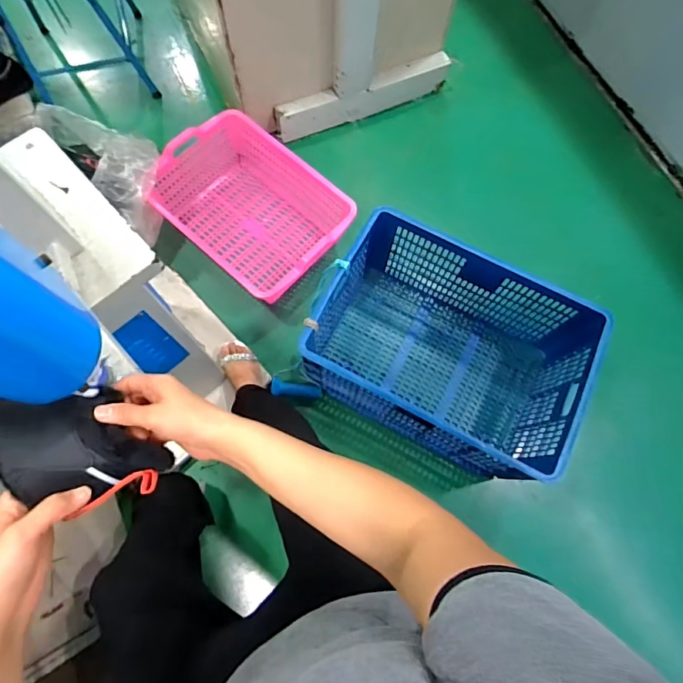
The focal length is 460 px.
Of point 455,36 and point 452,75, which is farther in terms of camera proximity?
point 455,36

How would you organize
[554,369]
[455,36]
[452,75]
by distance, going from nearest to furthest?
1. [554,369]
2. [452,75]
3. [455,36]

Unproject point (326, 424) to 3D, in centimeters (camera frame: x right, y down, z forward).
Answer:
(-3.9, 21.9, 120.5)

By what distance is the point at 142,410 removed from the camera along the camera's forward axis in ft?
1.35

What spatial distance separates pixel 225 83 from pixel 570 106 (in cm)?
113.2

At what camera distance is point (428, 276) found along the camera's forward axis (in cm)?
121.1

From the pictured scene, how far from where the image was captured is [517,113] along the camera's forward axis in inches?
66.81

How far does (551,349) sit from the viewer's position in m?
1.10

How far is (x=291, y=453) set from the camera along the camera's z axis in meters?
0.41

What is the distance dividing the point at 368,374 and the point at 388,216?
0.41 meters

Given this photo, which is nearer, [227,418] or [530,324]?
[227,418]

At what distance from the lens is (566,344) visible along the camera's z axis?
1.04 metres

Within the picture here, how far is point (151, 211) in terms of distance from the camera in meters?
1.16

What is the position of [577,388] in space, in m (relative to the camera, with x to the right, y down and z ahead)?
(0.477, 0.094, 0.923)

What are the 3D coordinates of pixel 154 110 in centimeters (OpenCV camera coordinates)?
(-58.4, -72.2, 141.8)

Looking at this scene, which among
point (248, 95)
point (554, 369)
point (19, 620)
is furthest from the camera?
point (248, 95)

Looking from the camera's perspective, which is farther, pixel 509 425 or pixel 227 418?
pixel 509 425

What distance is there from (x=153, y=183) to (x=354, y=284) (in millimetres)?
566

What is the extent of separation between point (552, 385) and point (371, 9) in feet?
3.32

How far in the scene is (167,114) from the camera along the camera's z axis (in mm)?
1417

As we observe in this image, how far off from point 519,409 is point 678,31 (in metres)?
1.08

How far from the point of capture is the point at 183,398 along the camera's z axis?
418mm

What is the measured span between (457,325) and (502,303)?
0.13 m
